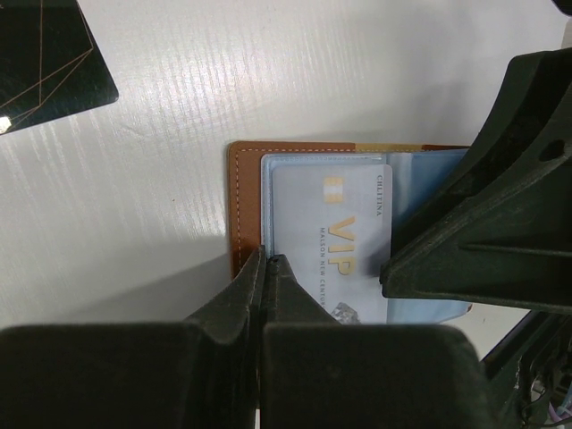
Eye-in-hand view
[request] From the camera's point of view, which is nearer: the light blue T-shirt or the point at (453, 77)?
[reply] Can't see any light blue T-shirt
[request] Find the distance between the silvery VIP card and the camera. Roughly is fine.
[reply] 16 cm
